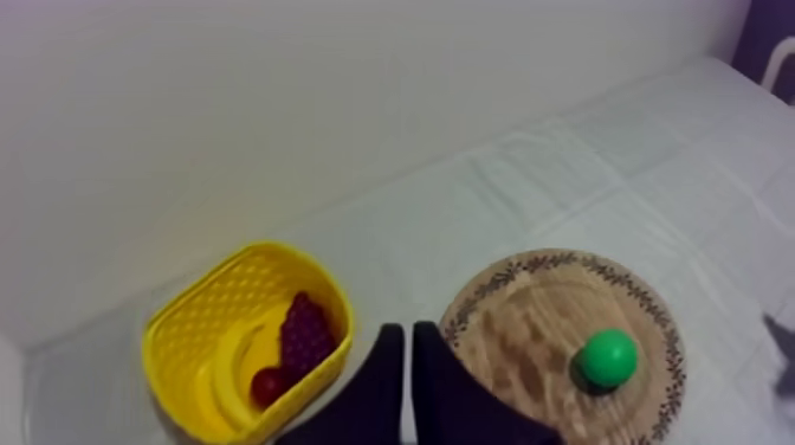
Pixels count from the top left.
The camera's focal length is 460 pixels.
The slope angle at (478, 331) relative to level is 11 deg.
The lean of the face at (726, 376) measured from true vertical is 90 deg.
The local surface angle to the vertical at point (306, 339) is 83 deg.
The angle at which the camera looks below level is 49 deg.
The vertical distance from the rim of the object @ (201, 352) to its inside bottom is 97 millimeters.
